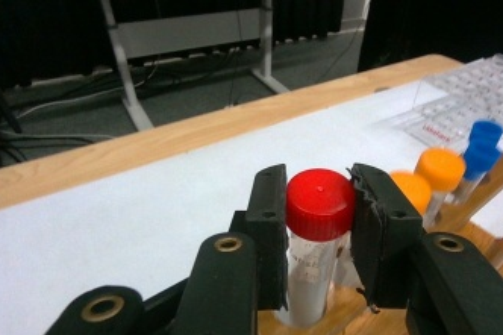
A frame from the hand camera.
The blue cap at (482, 155) — how long is it (metres)? Return JSON. -> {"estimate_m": 0.022}
Could you tell me whether the blue cap at (482, 155) would fit into a gap 0.03 meters wide? Return JSON. -> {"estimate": true}
Where along the depth axis is the blue cap at (482, 155), counting from the camera (metres)? Return JSON. -> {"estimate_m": 0.169}
